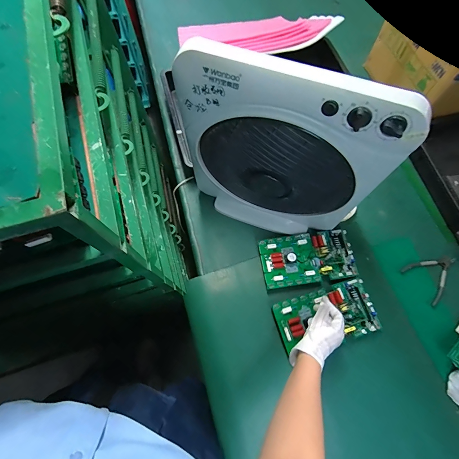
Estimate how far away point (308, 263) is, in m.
0.665
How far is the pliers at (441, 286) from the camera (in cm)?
68.6
